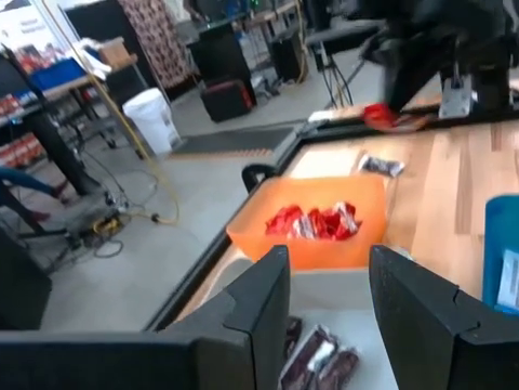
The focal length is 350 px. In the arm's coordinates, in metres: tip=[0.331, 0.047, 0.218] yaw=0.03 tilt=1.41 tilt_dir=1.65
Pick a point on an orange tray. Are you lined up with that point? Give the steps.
Orange tray: pixel (308, 193)
Where the gripper would land if lowered vertically: below the picture
Error right in the picture: about -0.045 m
Error up in the picture: about 0.360 m
Picture right, in the arm's axes = (cos(yaw), sin(yaw)) = (cos(0.03), sin(0.03)) = (1.000, 0.030)
Picture up, in the arm's axes = (-sin(yaw), cos(yaw)) = (-0.030, 1.000)
Move = error right * picture right + error up * picture up = -0.045 * (1.000, 0.030) + 0.360 * (-0.030, 1.000) = (-0.056, 0.359) m
New position = tip + move = (0.331, 0.047) + (-0.056, 0.359) = (0.275, 0.406) m
Distance to move = sqrt((-0.056)^2 + 0.359^2) = 0.363 m
Lined up (within 0.02 m)? 0.363 >= 0.02, so no
